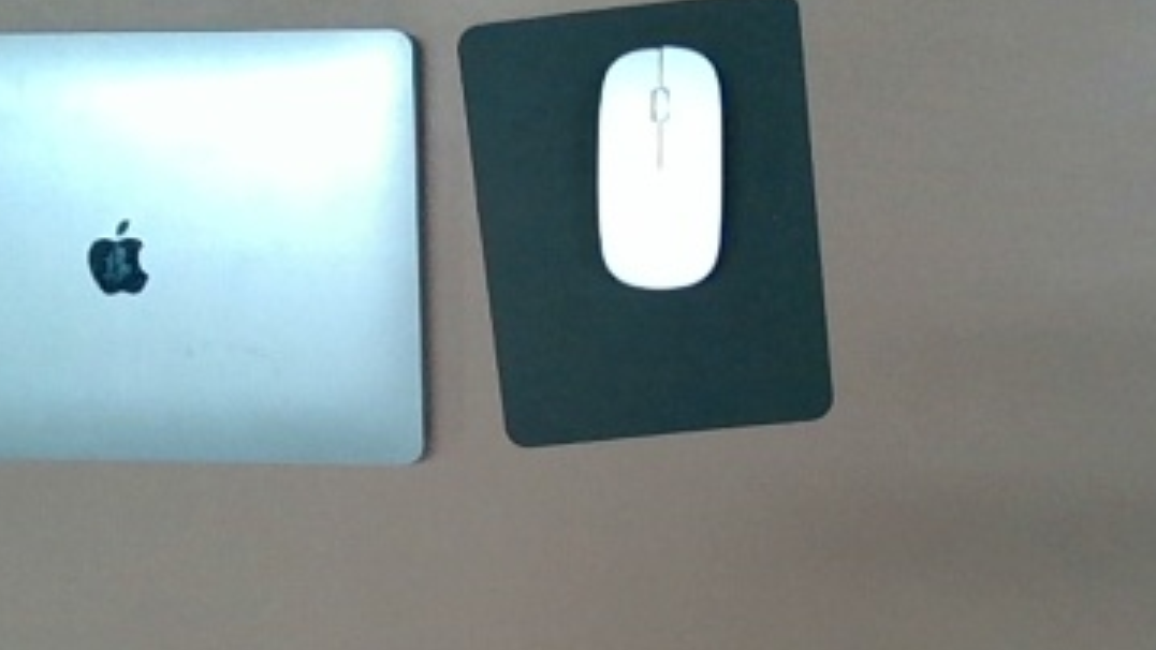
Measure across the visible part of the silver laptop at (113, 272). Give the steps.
Real span ≈ 21.1 cm
Edge pixels: (111, 33), (116, 458)
Span in pixels = √((116 − 111)² + (458 − 33)²) = 425 px
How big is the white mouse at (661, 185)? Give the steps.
Real span ≈ 11.3 cm
Edge pixels: (661, 46), (661, 287)
Span in pixels = 287 − 46 = 241 px
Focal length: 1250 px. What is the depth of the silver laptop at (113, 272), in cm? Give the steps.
Distance = focal length × real span / span in pixels = 1250 × 21.1 / 425 = 62.1 cm
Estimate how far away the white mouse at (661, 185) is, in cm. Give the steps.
Distance = focal length × real span / span in pixels = 1250 × 11.3 / 241 = 58.6 cm
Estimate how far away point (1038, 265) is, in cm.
60.8
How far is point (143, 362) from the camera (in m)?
0.626
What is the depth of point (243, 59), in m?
0.598
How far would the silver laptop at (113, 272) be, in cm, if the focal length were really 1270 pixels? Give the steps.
Distance = focal length × real span / span in pixels = 1270 × 21.1 / 425 = 63.1 cm
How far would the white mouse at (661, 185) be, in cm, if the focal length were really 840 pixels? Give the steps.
Distance = focal length × real span / span in pixels = 840 × 11.3 / 241 = 39.4 cm
